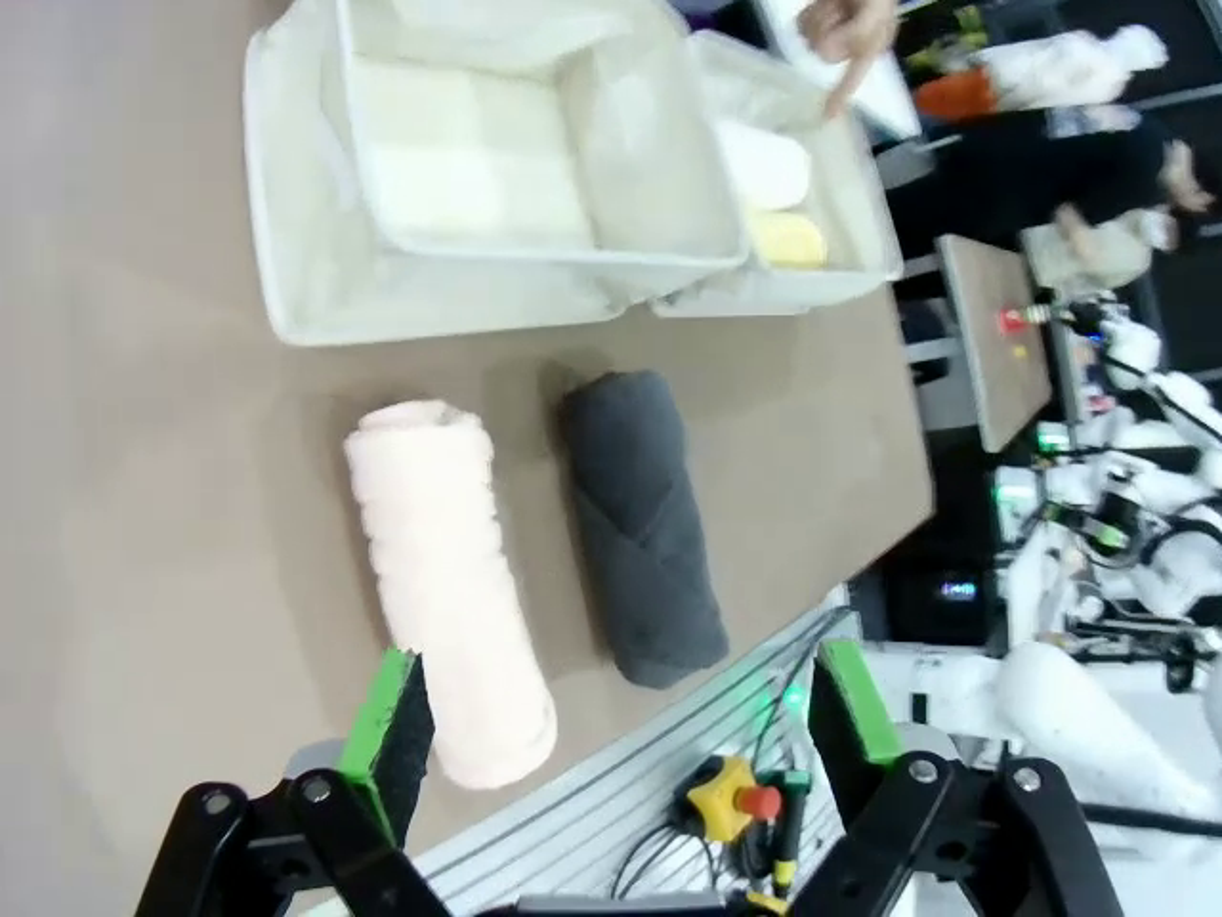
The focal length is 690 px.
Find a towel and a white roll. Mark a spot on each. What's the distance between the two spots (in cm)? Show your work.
Towel: pixel (621, 428), depth ≈ 44.0 cm
White roll: pixel (417, 453), depth ≈ 33.5 cm
Gap across the image ≈ 10.5 cm
Depth gap = 44.0 - 33.5 = 10.5 cm
Distance = √(gap across the image² + depth gap²) = √(10.5² + 10.5²) = 14.8 cm
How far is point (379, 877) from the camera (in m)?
0.073
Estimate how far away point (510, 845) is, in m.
0.564
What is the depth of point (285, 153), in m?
0.326
